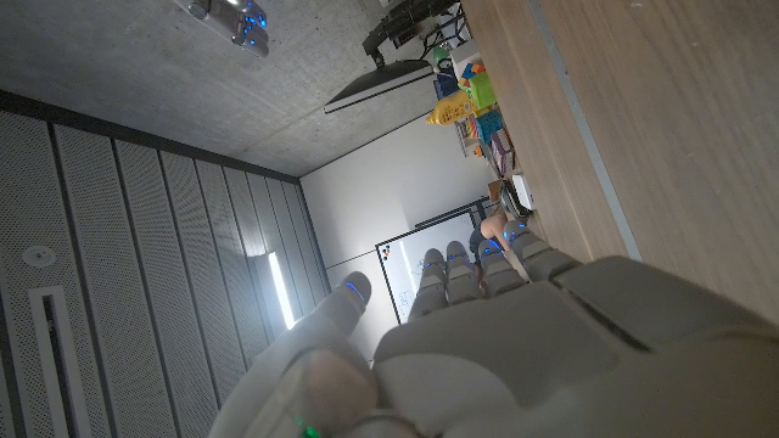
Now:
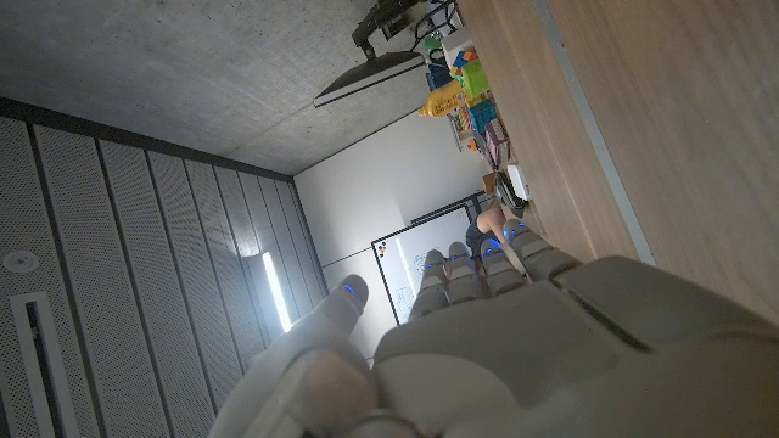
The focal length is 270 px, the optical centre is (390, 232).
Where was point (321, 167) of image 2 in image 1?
[328, 169]
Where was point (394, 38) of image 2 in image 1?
[404, 46]
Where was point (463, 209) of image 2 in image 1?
[467, 215]
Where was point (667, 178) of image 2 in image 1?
[658, 201]
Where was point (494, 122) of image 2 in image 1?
[500, 132]
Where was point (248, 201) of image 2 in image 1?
[256, 201]
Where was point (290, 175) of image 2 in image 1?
[296, 177]
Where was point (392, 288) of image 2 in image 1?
[395, 291]
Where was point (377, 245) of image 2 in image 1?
[382, 247]
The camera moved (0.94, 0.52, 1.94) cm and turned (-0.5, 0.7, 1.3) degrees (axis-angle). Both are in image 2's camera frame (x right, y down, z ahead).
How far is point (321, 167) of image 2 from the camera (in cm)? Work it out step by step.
Match in image 1: (328, 169)
Lens distortion: small
With the camera's turn undone = (328, 169) rotated by (0.5, -0.7, -1.3) degrees = (323, 168)
Disparity in x = 323 - 321 = 2 px, too small to triangulate
Depth by eye ~ 249.1 cm
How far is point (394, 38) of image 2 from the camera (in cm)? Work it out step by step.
Match in image 1: (404, 46)
Lens distortion: small, but non-square pixels can throw off triangulation
Depth by eye ~ 152.7 cm
